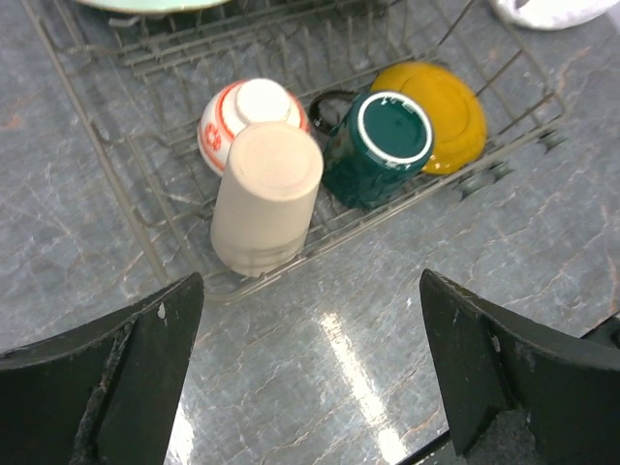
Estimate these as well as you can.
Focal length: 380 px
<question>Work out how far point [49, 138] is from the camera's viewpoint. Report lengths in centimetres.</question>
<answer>35.5 centimetres</answer>
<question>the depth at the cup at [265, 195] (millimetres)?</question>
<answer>230 millimetres</answer>
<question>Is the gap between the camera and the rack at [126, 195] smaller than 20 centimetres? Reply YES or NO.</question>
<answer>NO</answer>
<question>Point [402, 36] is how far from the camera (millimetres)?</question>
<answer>492 millimetres</answer>
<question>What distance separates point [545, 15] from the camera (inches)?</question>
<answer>20.9 inches</answer>
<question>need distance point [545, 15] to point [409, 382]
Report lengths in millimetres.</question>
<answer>537 millimetres</answer>
